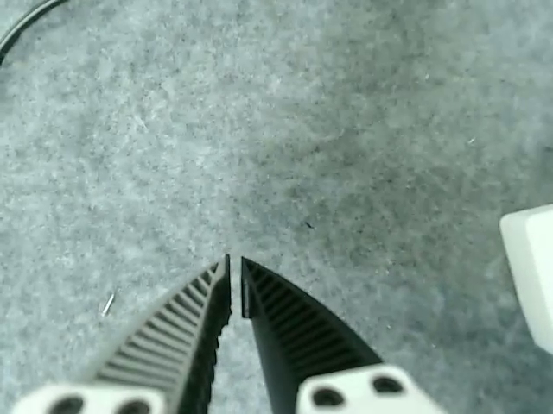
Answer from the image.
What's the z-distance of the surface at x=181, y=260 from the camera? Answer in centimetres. 16 cm.
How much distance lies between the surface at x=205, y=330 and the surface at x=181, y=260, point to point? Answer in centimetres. 7 cm.
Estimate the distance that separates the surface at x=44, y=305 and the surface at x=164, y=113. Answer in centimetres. 9 cm.
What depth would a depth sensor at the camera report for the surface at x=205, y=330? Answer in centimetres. 9 cm.
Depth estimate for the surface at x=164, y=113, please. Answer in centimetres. 15 cm.
